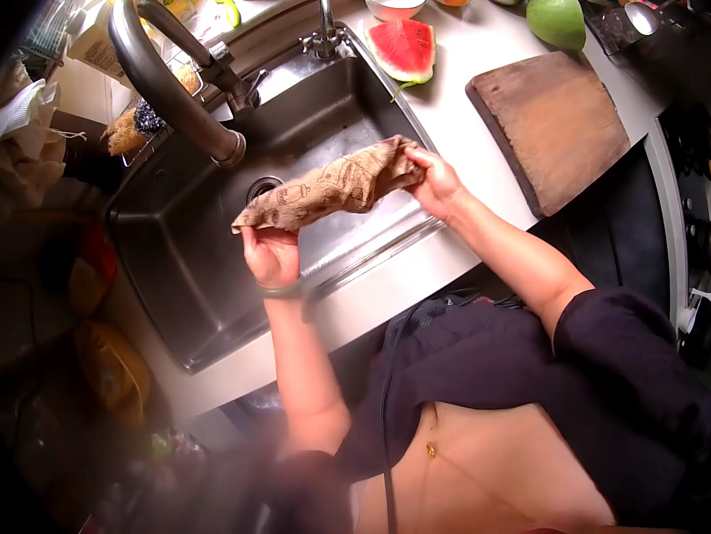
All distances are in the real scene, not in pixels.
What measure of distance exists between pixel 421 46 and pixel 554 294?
0.425 m

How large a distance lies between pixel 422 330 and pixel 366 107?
509 mm

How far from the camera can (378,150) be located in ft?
1.066

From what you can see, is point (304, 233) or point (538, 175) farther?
point (304, 233)

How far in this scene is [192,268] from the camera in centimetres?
66.5

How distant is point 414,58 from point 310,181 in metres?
0.262

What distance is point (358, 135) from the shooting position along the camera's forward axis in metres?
0.619

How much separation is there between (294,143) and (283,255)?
1.396ft

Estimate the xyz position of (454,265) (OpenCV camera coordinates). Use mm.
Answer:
(169, -1, 450)

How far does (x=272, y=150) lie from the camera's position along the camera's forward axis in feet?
2.103

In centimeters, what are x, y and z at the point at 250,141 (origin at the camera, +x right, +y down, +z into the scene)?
(-25.9, -29.7, 57.9)

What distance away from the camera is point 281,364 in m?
0.362

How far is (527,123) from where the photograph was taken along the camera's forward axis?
0.362m

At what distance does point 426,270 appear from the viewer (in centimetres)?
45.6

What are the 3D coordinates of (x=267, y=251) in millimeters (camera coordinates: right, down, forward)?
(-117, -20, 350)

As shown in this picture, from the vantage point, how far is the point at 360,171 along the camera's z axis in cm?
32.8

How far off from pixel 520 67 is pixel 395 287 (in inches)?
19.13

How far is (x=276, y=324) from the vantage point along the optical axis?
361 mm

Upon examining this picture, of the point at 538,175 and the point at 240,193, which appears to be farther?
the point at 240,193

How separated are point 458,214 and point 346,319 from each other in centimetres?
24.4
